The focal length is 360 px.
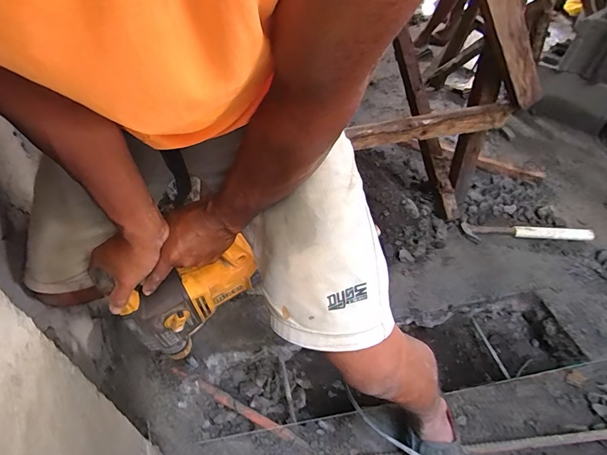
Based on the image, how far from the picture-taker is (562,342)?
96.1cm

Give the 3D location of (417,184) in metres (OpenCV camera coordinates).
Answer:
(0.350, -0.134, 1.165)

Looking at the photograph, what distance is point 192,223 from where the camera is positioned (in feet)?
1.532

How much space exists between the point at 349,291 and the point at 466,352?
0.770 meters

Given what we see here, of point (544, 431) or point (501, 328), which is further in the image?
point (501, 328)

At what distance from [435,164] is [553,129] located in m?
0.580

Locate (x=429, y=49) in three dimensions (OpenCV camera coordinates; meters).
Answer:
(0.680, -0.977, 2.057)

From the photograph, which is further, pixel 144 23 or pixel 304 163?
pixel 304 163

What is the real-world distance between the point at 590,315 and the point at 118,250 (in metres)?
1.121

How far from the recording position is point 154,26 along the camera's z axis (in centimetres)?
17.5

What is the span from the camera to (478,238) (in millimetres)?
1071

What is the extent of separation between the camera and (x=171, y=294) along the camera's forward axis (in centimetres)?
55.6

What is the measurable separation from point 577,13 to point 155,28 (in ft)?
9.006

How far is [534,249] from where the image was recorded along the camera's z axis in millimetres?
1090

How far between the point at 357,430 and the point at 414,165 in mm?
776

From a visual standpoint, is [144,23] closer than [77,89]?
Yes

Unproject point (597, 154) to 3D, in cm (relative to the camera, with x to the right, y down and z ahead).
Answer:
(96.9, -24.2, 129.8)

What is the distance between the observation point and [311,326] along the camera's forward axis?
0.406 meters

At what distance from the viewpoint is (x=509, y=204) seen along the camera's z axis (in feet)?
3.830

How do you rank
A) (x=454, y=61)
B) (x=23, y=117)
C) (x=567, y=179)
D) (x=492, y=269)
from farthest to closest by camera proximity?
(x=454, y=61) > (x=567, y=179) > (x=492, y=269) > (x=23, y=117)

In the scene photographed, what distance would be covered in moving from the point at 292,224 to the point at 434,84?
181.1 cm

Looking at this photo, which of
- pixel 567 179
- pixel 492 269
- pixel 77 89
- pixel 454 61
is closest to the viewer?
pixel 77 89

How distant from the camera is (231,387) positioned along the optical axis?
2.915 ft
